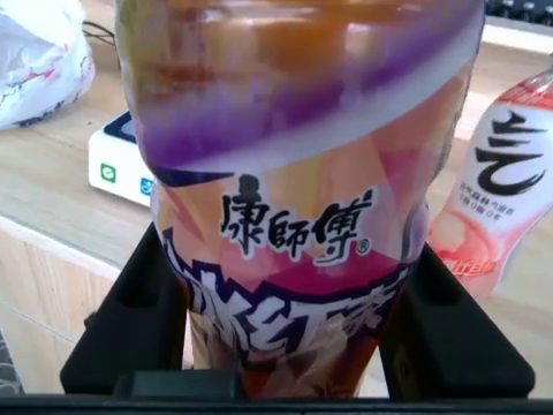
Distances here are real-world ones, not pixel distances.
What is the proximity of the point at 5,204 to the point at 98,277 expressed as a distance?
0.122m

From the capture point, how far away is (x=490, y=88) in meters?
0.585

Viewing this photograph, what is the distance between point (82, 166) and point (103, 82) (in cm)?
24.4

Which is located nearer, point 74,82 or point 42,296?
point 42,296

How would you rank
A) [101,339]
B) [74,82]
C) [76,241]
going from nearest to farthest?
1. [101,339]
2. [76,241]
3. [74,82]

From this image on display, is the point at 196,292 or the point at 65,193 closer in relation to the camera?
the point at 196,292

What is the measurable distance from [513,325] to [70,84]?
56.0cm

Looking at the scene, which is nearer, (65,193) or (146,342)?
(146,342)

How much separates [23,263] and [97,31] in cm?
57.5

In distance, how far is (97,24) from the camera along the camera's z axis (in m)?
0.741

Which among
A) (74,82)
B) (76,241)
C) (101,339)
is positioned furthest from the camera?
(74,82)

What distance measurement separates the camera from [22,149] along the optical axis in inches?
15.38

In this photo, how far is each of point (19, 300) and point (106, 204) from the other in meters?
0.174

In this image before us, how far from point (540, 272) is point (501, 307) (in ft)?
0.250

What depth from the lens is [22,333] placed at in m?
0.462

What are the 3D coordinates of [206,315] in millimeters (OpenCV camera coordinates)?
(-16, 25, 85)

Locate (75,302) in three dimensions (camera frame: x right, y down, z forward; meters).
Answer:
(-0.191, 0.090, 0.343)

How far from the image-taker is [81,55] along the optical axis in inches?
19.02

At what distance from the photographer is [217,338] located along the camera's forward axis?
0.288ft

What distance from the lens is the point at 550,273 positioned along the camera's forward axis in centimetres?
37.6

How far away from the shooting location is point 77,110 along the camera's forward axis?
0.479m

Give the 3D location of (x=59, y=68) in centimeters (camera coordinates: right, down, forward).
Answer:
(-27.6, -17.6, 45.6)

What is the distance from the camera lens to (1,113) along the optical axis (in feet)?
1.358
